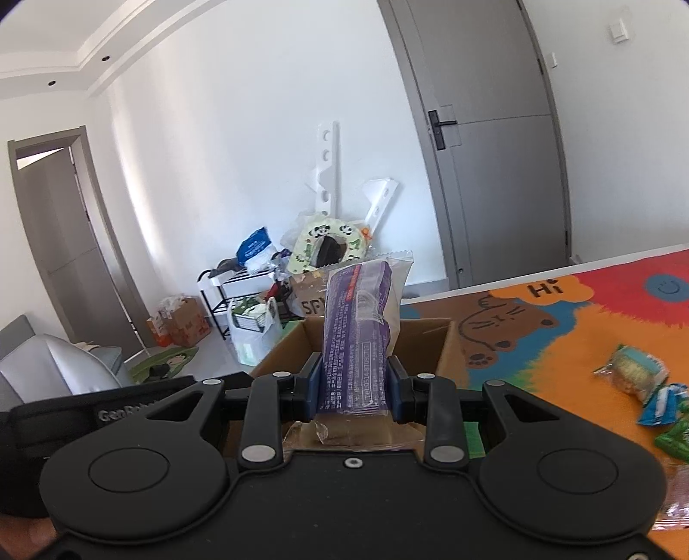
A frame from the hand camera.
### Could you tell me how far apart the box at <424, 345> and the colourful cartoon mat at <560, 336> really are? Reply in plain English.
~0.19 meters

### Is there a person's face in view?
No, there isn't.

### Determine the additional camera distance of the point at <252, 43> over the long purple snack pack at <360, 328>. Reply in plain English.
The point at <252, 43> is 1.31 meters farther back.

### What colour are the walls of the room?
White

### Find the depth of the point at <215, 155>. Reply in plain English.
I'd say 1.77 meters.

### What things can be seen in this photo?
Black gripper, purple packet, cardboard boxes, cartoon mat, small packets, doors, rack, chair

